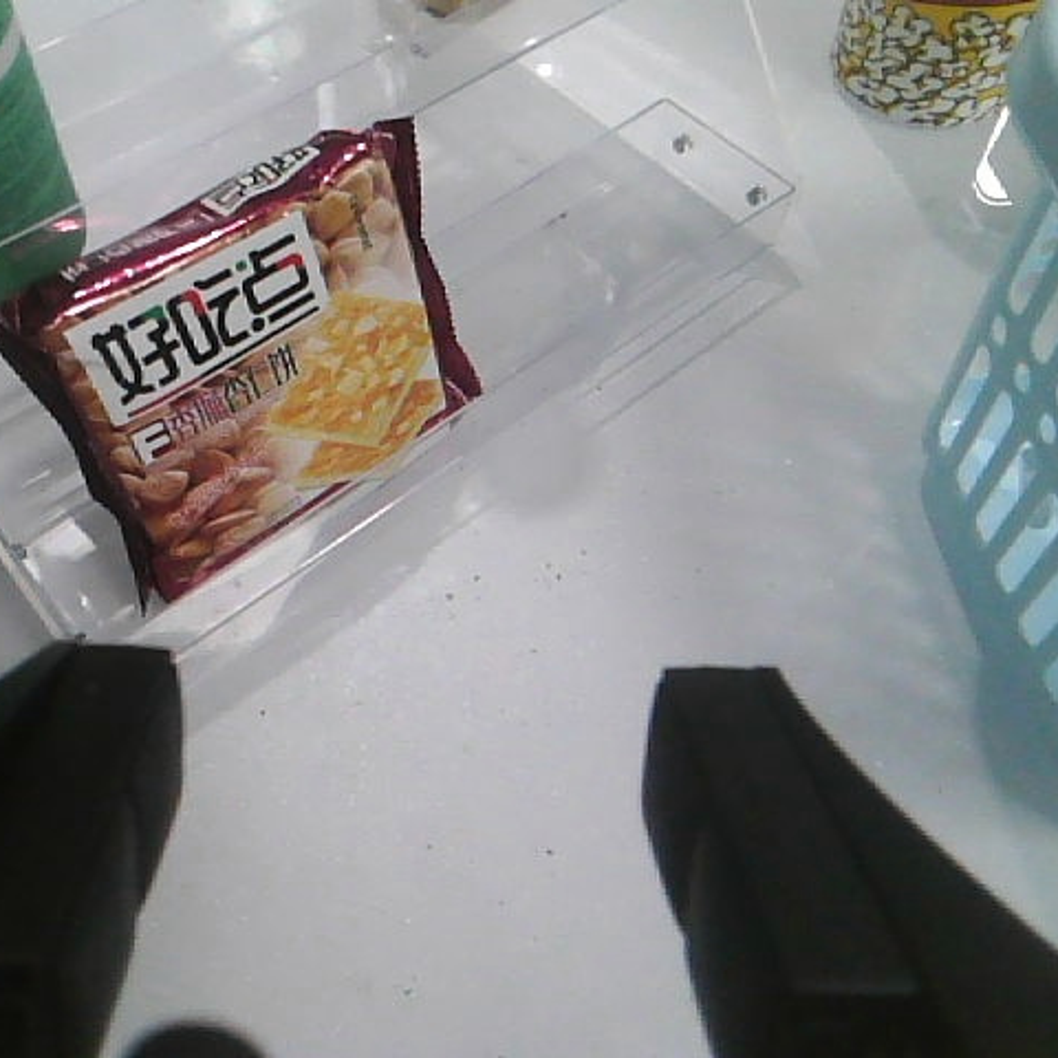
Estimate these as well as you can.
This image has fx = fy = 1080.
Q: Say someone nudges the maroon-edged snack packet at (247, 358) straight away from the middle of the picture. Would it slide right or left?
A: left
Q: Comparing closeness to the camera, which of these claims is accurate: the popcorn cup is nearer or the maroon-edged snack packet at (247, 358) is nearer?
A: the maroon-edged snack packet is nearer
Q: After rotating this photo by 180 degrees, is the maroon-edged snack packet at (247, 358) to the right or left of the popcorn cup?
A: right
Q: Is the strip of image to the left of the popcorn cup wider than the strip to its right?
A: yes
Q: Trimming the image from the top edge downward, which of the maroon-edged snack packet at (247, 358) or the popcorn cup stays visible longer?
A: the maroon-edged snack packet
